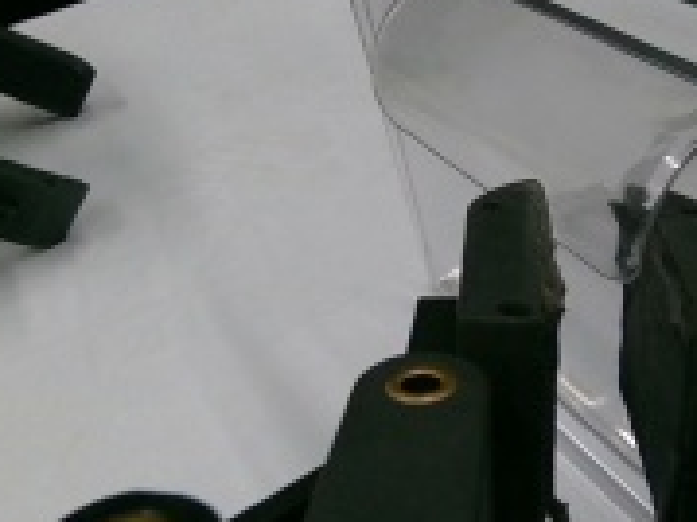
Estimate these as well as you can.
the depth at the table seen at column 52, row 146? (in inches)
13.6
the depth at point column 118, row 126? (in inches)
13.6
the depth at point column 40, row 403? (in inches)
9.3
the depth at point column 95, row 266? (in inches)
11.0
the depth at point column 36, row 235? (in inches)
11.1
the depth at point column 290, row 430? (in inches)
8.2
